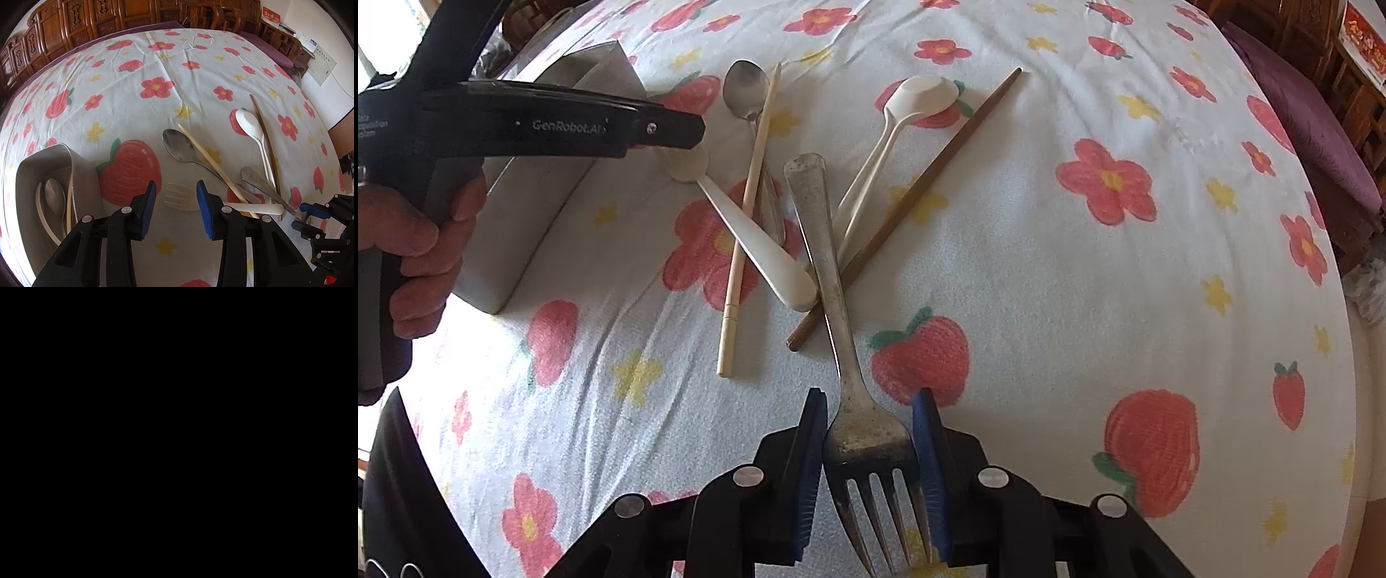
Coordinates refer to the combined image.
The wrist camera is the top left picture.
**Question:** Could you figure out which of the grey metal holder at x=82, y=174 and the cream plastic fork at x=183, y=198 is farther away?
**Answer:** cream plastic fork

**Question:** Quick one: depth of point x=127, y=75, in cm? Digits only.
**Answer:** 21.3

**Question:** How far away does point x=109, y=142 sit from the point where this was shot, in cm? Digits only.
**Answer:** 15.7

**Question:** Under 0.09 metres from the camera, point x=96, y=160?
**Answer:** No.

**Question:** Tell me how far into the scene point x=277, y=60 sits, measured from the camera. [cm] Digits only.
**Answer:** 55.5

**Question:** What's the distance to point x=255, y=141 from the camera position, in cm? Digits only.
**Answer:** 16.6

